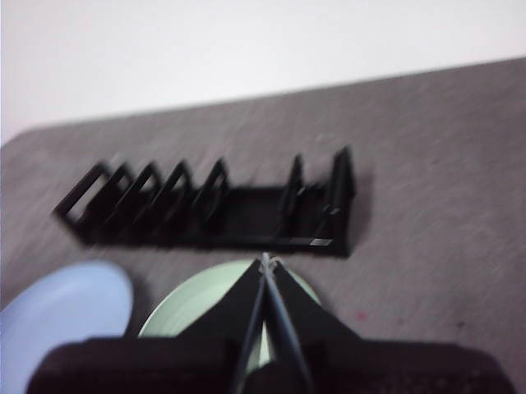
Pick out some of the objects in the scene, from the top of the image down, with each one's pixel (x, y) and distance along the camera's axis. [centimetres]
black dish rack: [107, 206]; 55.2 cm
light green plate: [191, 300]; 43.6 cm
light blue plate: [80, 301]; 47.8 cm

